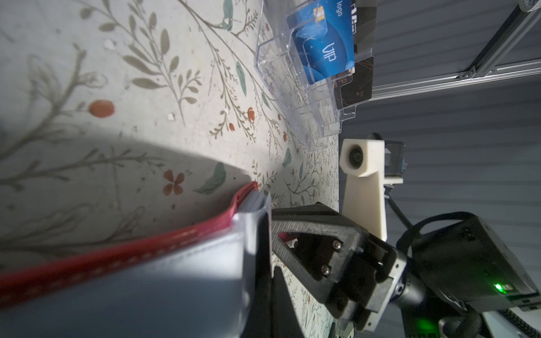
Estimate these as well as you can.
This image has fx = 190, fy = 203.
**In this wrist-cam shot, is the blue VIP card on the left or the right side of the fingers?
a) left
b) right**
b

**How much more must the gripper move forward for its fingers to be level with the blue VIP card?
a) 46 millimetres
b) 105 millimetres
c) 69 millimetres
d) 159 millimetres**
d

